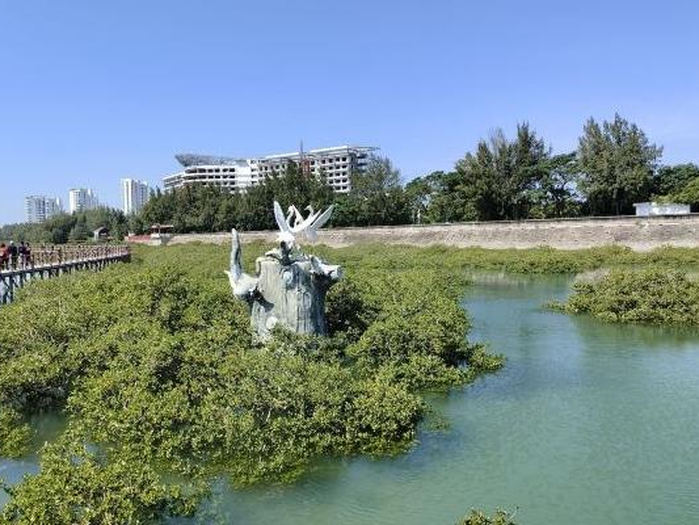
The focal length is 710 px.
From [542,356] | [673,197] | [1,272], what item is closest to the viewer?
[542,356]

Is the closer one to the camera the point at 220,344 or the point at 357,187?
the point at 220,344

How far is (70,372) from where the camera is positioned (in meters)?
14.0

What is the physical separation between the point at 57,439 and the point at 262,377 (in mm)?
4028

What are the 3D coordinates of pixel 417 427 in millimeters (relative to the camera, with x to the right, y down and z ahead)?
(1204, 2909, 12508)

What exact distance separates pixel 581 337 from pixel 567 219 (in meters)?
30.9

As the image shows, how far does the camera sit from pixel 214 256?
45.4 m

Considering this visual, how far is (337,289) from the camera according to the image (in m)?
19.3

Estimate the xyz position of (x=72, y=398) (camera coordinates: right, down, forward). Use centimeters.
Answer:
(-463, 227, 1172)

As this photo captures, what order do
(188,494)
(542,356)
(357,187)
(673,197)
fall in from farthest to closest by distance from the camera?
(357,187) → (673,197) → (542,356) → (188,494)

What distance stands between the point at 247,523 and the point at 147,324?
7264 millimetres

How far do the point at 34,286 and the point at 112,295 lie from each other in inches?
202

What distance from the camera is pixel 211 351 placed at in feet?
46.2

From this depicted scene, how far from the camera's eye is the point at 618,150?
54.0 metres

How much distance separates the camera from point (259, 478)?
10.3 metres

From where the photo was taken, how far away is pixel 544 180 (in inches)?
2378

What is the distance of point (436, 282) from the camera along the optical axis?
2652 cm

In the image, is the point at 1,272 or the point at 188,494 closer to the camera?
the point at 188,494

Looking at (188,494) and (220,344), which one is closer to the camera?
(188,494)

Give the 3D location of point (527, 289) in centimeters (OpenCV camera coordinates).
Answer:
(848, 128, 3380)

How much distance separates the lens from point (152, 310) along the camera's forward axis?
17453 millimetres

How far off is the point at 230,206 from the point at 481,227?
32.8 meters

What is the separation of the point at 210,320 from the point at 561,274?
2751cm
